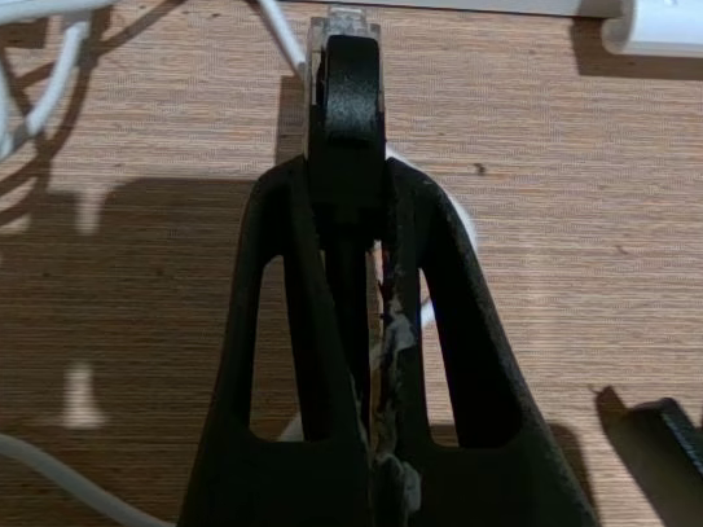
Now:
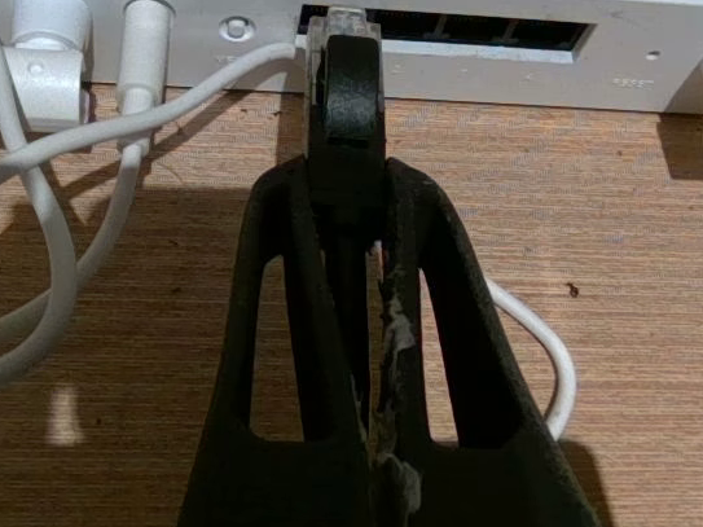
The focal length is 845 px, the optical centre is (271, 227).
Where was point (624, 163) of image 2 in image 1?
[535, 61]
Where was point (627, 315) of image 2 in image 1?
[528, 191]
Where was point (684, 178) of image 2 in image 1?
[590, 74]
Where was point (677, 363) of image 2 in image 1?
[572, 233]
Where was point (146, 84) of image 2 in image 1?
out of view
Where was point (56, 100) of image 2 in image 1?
out of view
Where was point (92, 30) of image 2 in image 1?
out of view
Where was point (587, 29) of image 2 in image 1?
out of view
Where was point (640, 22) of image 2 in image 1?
out of view
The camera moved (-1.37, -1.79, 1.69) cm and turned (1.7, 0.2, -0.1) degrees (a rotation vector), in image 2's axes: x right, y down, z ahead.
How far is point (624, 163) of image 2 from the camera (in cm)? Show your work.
Match in image 1: (535, 61)
Lens distortion: small
Without the rotation = (535, 61) rotated by (-1.7, -0.2, 0.1) degrees = (531, 88)
Shift in x = 531 - 624 = -93 px
Pixels from centre = 531 - 271 = 260 px
Depth = (focal length × move right - pixels from centre × move ahead) / shift = (845 × (-1.37) - 260 × 1.69) / (-93) = (-1157.65 - 439.4) / (-93) = -1597.05 / (-93) = 17.2 cm
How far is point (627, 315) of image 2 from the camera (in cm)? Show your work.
Match in image 1: (528, 191)
Lens distortion: small
Without the rotation = (528, 191) rotated by (-1.7, -0.2, 0.1) degrees = (525, 217)
Shift in x = 525 - 627 = -102 px
Pixels from centre = 525 - 271 = 254 px
Depth = (focal length × move right - pixels from centre × move ahead) / shift = (845 × (-1.37) - 254 × 1.69) / (-102) = (-1157.65 - 429.26) / (-102) = -1586.91 / (-102) = 15.6 cm
